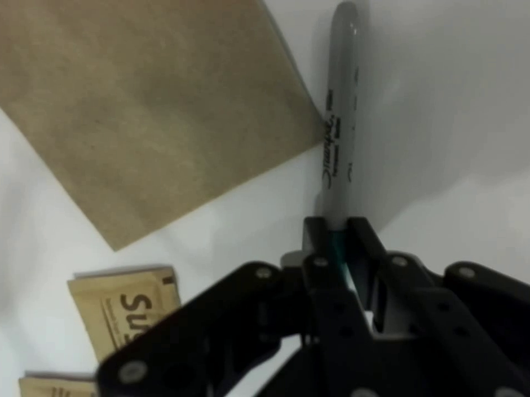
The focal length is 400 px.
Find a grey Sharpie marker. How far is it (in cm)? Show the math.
Pixel: (343, 73)
Edges: (325, 115), (355, 117)
Apparent size = sqrt((355 - 325)**2 + (117 - 115)**2) = 30 px
Physical size ~ 1.2 cm
Distance = focal length * physical size / apparent size = 400 * 1.2 / 30 = 16.0 cm
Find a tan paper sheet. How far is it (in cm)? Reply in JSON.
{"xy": [146, 89], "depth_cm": 15.7}
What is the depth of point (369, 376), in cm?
7.4
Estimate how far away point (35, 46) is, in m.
0.150
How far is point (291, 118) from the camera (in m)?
0.162
